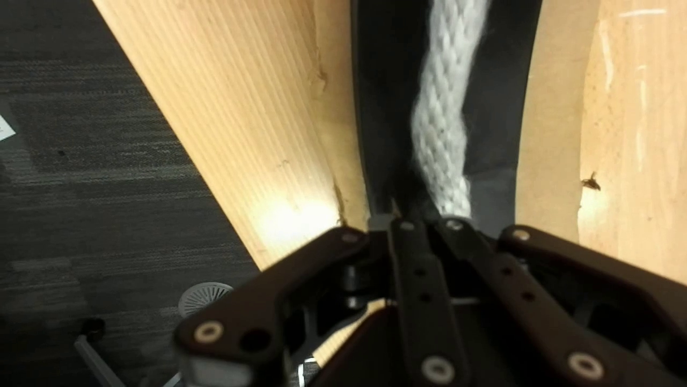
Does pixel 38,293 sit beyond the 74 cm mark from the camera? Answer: yes
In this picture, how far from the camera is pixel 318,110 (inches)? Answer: Roughly 6.2 in from the viewpoint.
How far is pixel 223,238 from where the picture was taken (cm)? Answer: Somewhere near 131.5 cm.
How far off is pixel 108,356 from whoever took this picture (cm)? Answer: It's about 146.8 cm away.
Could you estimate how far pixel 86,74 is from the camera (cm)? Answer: The camera is 100.8 cm from pixel 86,74.
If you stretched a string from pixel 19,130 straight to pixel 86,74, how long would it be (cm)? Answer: 25.2 cm or so.
